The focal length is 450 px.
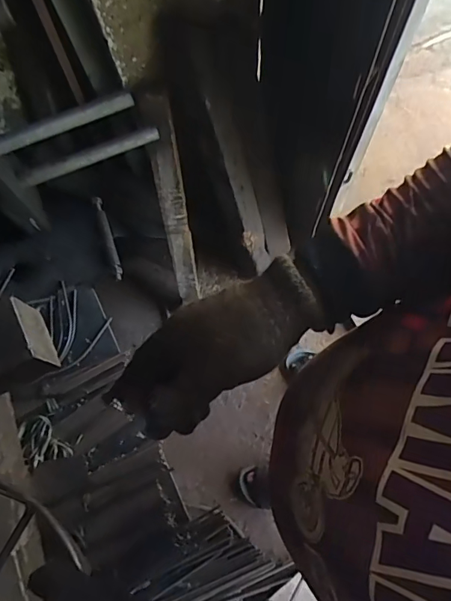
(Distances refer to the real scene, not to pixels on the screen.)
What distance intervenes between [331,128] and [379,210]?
75.5cm

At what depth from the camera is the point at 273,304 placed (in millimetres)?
312

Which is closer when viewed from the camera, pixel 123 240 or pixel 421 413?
pixel 421 413

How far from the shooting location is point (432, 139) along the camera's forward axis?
60.55 inches

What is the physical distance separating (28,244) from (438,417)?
0.901 m

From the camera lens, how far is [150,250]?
1281 millimetres

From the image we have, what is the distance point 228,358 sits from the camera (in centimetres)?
30.9

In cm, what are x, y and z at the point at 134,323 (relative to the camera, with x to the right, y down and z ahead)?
(-26.0, 6.6, 129.1)

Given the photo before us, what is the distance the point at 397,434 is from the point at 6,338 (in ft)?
0.835

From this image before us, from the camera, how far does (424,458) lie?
0.231 metres

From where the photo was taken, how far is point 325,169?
1.127m

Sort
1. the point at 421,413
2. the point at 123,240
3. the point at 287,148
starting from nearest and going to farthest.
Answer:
the point at 421,413
the point at 287,148
the point at 123,240

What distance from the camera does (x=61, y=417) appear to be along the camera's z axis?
0.875 meters

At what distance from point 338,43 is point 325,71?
0.272ft

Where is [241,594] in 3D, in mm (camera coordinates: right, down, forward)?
(28, 520, 801)

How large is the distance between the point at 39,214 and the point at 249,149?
1.736 feet

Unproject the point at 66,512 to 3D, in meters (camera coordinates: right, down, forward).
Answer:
(-0.284, 0.380, 0.807)

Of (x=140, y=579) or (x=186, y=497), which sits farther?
(x=186, y=497)

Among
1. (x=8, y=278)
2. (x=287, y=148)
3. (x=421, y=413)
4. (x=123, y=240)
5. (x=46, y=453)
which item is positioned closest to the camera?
(x=421, y=413)

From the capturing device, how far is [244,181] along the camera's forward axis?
1.057 m

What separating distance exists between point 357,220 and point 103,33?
66.3 cm

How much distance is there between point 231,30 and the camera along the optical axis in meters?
0.842
